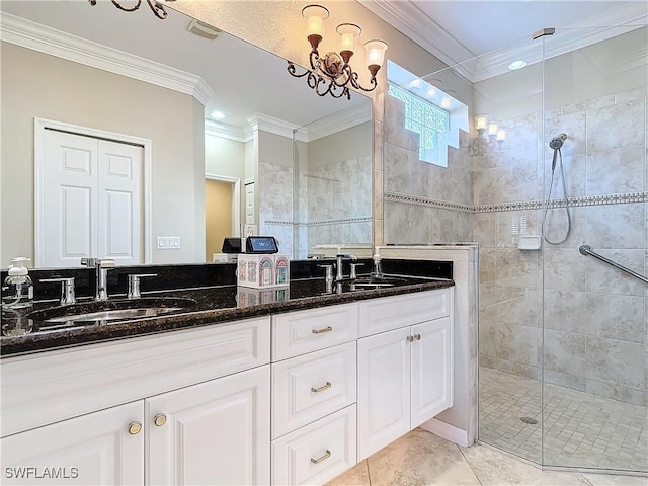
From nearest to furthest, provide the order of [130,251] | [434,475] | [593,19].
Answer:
[130,251] → [434,475] → [593,19]

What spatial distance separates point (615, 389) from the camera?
2.33 m

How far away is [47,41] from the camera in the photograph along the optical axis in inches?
46.2

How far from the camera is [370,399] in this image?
143 centimetres

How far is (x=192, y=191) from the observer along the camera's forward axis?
4.96ft

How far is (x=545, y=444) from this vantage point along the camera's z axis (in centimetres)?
179

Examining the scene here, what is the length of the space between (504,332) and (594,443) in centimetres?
84

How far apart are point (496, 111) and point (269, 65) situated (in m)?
1.96

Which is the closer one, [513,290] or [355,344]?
[355,344]

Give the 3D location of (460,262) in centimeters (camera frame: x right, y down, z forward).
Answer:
(72, 10, 188)

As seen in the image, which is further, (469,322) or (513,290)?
(513,290)

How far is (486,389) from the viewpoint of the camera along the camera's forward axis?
2107mm

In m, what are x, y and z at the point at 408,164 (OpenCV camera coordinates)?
(0.61, -0.56, 2.55)

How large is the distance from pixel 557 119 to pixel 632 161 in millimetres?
550

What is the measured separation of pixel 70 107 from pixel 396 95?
6.39 ft

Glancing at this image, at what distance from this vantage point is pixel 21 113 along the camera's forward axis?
44.6 inches

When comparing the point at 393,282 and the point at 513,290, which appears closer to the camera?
the point at 393,282

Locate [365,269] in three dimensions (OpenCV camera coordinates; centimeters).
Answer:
(26, 17, 223)

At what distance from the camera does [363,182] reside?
2307 mm

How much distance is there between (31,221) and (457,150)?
2752 millimetres

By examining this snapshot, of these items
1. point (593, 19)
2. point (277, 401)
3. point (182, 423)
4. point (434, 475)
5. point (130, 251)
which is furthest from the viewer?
point (593, 19)

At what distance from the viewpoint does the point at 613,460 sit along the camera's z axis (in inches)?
66.7

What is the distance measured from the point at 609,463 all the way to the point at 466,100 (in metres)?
2.50
